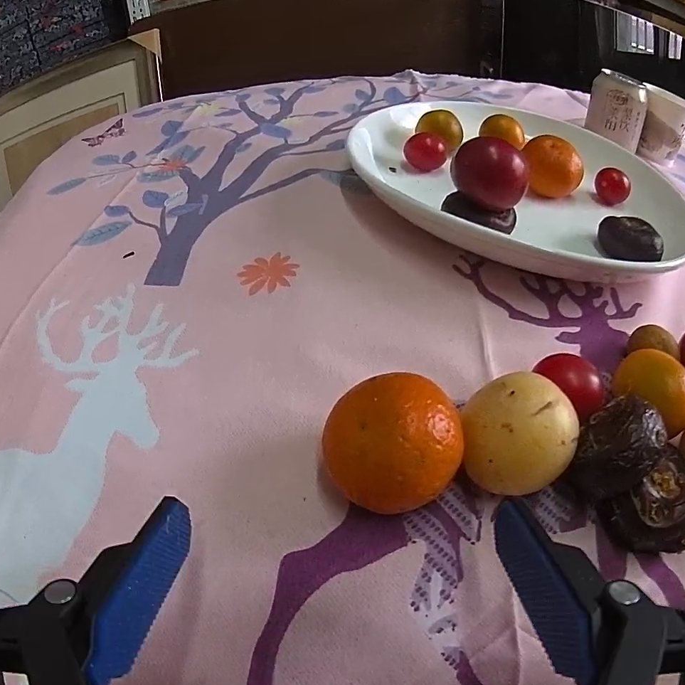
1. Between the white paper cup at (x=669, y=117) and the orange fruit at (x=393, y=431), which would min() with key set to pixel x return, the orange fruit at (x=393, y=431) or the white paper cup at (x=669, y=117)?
The orange fruit
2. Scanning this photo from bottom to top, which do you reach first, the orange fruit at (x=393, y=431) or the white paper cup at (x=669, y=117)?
The orange fruit
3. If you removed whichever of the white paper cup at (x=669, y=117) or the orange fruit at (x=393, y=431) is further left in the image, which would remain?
The white paper cup
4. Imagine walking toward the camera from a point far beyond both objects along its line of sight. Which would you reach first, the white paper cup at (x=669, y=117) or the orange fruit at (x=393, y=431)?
The white paper cup
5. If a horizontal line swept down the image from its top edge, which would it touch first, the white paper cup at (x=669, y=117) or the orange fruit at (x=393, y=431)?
The white paper cup
